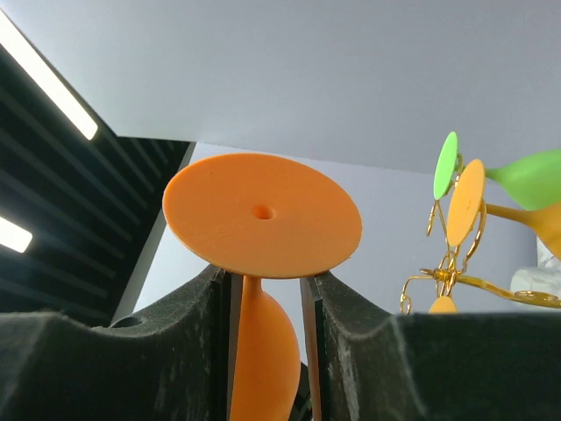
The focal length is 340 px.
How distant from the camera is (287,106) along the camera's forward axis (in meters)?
0.815

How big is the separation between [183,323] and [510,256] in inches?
37.36

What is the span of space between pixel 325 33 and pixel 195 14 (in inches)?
9.55

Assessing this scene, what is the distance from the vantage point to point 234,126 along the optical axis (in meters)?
0.933

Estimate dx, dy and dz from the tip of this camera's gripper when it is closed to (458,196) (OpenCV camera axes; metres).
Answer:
(0.166, -0.035, 0.162)

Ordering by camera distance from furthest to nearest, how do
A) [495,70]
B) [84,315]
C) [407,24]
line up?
1. [84,315]
2. [495,70]
3. [407,24]

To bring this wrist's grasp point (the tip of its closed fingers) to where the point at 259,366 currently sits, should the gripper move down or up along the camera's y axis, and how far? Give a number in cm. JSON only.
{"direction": "down", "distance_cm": 4.4}

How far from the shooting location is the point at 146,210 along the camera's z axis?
9.447ft

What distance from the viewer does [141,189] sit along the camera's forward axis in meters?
2.761

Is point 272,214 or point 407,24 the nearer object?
point 272,214

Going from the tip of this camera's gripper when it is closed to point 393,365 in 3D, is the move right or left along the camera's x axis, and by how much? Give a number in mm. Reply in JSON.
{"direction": "right", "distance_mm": 17}

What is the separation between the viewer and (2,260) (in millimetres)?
1781

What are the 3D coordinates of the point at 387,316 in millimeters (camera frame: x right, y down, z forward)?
(23, 23, 76)

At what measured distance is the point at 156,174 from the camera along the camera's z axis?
2.898 m

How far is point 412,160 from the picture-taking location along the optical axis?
2.974 feet

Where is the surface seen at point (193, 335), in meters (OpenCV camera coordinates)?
(-0.019, 0.026, 0.074)

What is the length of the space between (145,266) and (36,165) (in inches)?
46.94

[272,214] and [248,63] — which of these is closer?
[272,214]

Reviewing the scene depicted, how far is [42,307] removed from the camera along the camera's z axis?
208.5 centimetres

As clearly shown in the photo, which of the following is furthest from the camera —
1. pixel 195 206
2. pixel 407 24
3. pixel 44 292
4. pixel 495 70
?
pixel 44 292

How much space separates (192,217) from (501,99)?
0.744 metres

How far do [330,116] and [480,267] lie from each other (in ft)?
1.681

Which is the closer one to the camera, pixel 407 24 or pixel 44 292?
pixel 407 24

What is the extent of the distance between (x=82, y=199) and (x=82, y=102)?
1.998ft

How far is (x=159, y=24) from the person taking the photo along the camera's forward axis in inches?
26.27

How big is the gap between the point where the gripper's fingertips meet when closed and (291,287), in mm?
708

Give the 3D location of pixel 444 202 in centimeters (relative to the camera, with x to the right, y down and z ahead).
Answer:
(42.7, -2.9, 90.4)
